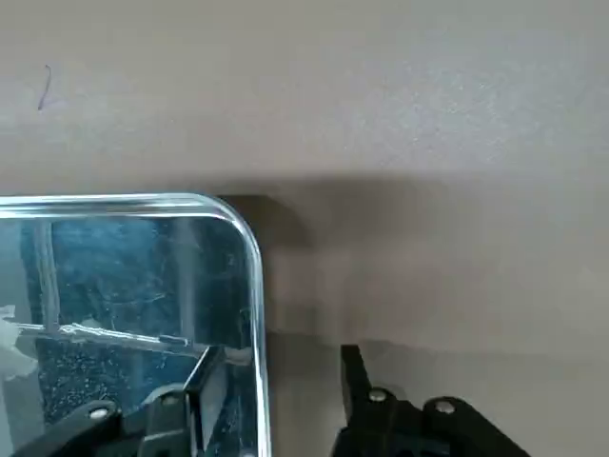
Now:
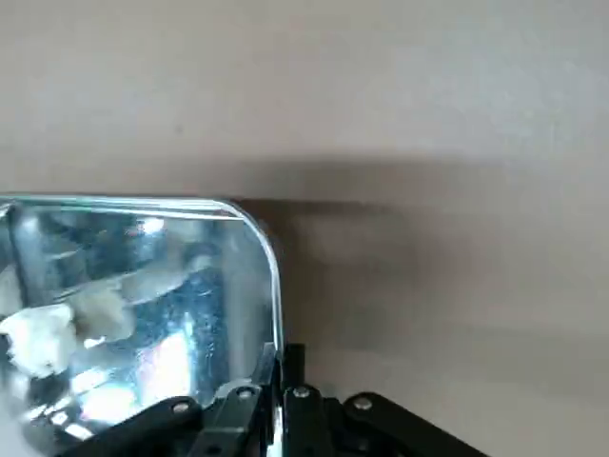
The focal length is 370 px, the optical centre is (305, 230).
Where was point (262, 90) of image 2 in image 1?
[136, 51]
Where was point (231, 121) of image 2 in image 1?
[100, 91]
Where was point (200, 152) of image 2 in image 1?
[62, 134]
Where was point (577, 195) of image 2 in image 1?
[523, 170]
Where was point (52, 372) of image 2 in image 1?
out of view
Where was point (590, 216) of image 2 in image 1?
[540, 196]
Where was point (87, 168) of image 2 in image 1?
out of view
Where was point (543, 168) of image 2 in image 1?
[482, 137]
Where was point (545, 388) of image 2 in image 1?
[502, 417]
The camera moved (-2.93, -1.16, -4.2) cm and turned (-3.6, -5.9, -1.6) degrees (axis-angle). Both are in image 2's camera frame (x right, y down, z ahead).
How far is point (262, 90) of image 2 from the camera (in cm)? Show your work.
In image 1: (136, 51)
Lens distortion: small
Corrected for the turn = (136, 51) rotated by (3.6, 5.9, 1.6) degrees = (181, 25)
Parallax in x = 181 - 262 = -81 px
Pixels from centre = 181 - 305 = -124 px
Depth = (focal length · move right - pixels from centre · move ahead) / parallax = (370 · (-2.93) - (-124) · (-4.2)) / (-81) = (-1084.1 - 520.8) / (-81) = -1604.9 / (-81) = 19.8 cm
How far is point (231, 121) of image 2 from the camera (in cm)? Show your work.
In image 1: (100, 91)
Lens distortion: small
Corrected for the turn = (100, 91) rotated by (3.6, 5.9, 1.6) degrees = (147, 66)
Parallax in x = 147 - 231 = -84 px
Pixels from centre = 147 - 305 = -158 px
Depth = (focal length · move right - pixels from centre · move ahead) / parallax = (370 · (-2.93) - (-158) · (-4.2)) / (-84) = (-1084.1 - 663.6) / (-84) = -1747.7 / (-84) = 20.8 cm
